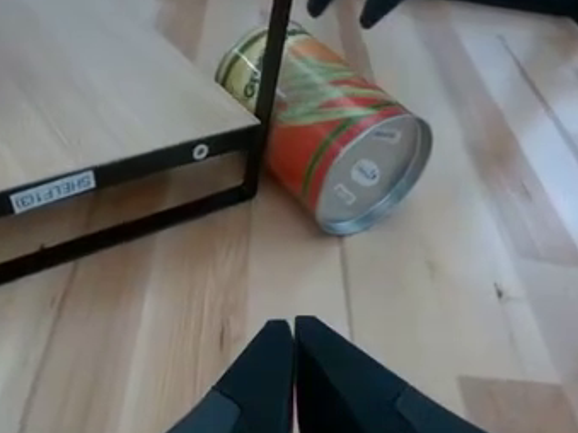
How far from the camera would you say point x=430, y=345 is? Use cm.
It's roughly 24.4cm from the lens.

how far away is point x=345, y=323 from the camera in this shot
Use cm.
Approximately 24.4cm.

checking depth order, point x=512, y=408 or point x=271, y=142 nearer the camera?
Point x=512, y=408 sits closer.

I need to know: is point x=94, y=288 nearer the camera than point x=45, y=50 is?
yes

